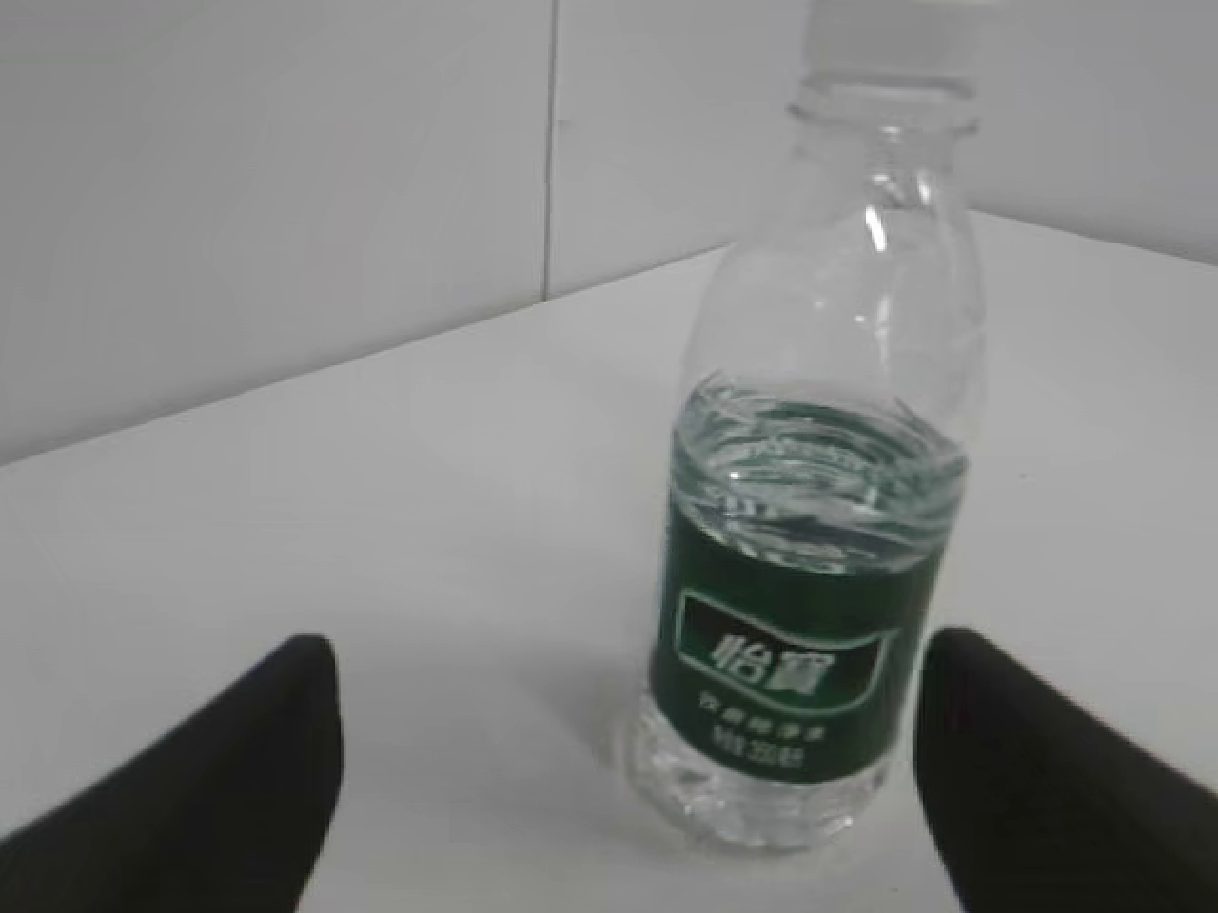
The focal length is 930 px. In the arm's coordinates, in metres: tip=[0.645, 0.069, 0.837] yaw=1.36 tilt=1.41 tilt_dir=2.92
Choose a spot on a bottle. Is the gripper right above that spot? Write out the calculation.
Bottle: at (764, 657)
Going straight down, the gripper lands: below the image
Gap right in the image ≈ 0.029 m
Gap up in the image ≈ 0.050 m
Image right, in the arm's axes = (cos(yaw), sin(yaw)) = (cos(1.36), sin(1.36)) = (0.209, 0.978)
Image up, in the arm's axes = (-sin(yaw), cos(yaw)) = (-0.978, 0.209)
Move = gap right × image right + gap up × image up = 0.029 × (0.209, 0.978) + 0.050 × (-0.978, 0.209) = (-0.043, 0.039) m
Target = tip + move = (0.645, 0.069) + (-0.043, 0.039) = (0.602, 0.108) m
Distance to move = √((-0.043)² + 0.039²) = 0.058 m
Lined up (within 0.02 m)? 0.058 ≥ 0.02, so no
